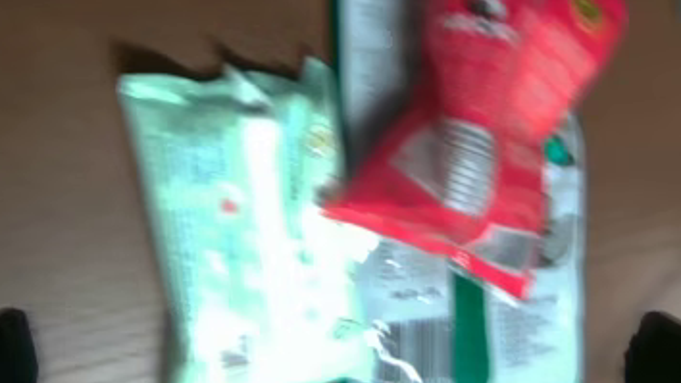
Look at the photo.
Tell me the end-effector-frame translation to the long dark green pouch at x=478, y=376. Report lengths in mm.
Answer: 69 mm right, 154 mm down and 132 mm forward
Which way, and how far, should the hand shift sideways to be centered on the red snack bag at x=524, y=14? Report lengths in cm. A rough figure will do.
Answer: 7 cm right
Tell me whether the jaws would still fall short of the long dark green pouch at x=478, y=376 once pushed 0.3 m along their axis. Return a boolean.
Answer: false
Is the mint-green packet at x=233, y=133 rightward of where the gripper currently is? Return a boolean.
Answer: false
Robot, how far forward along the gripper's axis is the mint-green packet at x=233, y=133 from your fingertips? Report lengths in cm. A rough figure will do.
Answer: 13 cm
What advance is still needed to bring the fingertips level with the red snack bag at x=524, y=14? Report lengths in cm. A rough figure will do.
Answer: 16 cm
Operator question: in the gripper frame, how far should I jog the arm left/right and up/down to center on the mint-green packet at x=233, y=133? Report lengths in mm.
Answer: 32 mm left and 28 mm down
